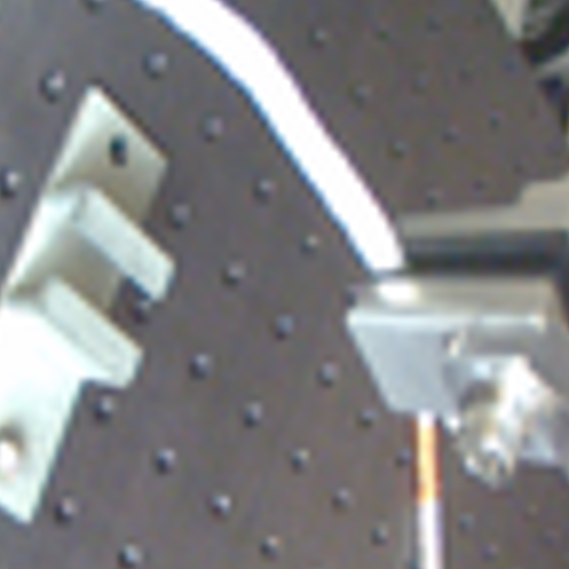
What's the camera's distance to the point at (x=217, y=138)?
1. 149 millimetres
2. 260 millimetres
2
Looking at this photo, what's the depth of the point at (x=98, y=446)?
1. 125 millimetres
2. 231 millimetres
2
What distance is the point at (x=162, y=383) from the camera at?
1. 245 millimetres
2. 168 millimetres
1
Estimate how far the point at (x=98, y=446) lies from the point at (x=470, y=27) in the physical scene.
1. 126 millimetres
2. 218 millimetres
2
